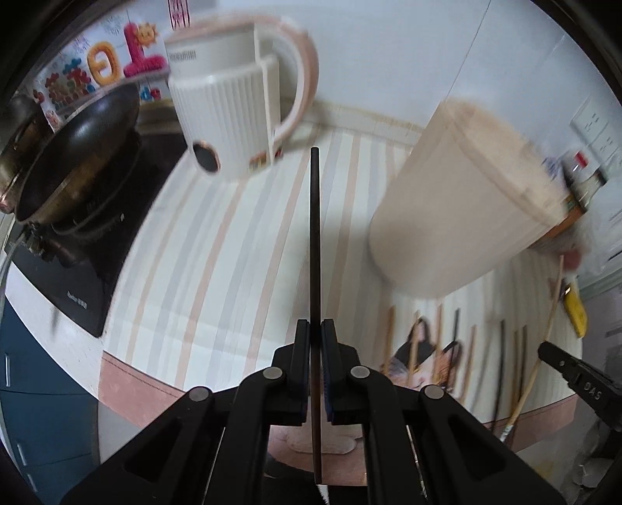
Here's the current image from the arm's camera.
What's the camera depth reading for the pink handle seen at [310, 70], in metres? Just the number. Answer: 0.182
From the camera, how far is the striped mat seen at [233, 241], in metres? Just the number. Answer: 0.288
Is the spot at pixel [222, 223] less than 0.13 m away from where the picture was taken? Answer: No.
